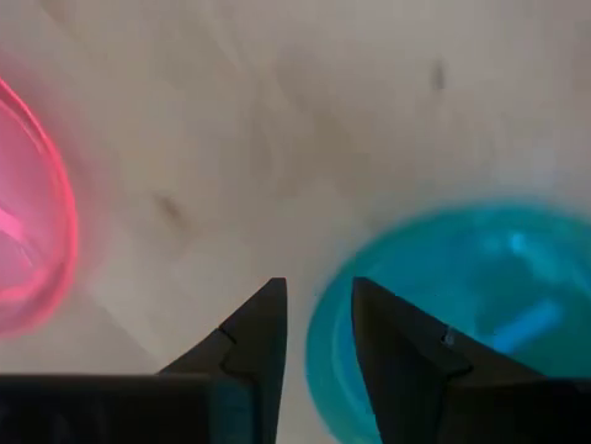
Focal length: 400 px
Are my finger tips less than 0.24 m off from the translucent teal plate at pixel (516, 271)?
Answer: yes
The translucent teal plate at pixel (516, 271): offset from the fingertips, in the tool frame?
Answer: 0.096 m to the right; 0.026 m down; 0.063 m forward
